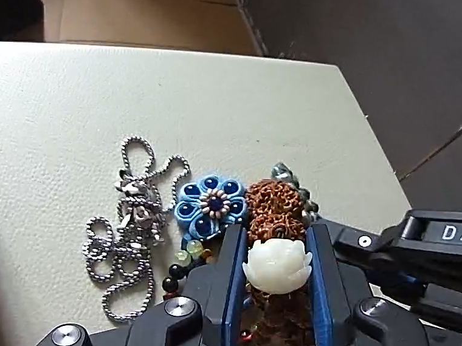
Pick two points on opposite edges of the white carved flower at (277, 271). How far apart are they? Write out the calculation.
Physical size ≈ 1.7 cm
Edge pixels: (277, 238), (277, 294)
Size in the image = 294 - 238 = 56 px
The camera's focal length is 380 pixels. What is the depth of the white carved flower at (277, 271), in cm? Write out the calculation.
Depth = focal length · physical size / size in the image = 380 · 1.7 / 56 = 11.5 cm
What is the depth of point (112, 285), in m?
0.147
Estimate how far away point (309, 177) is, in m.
0.238
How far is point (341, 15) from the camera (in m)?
0.782
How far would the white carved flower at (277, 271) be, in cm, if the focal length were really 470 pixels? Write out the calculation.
Depth = focal length · physical size / size in the image = 470 · 1.7 / 56 = 14.3 cm
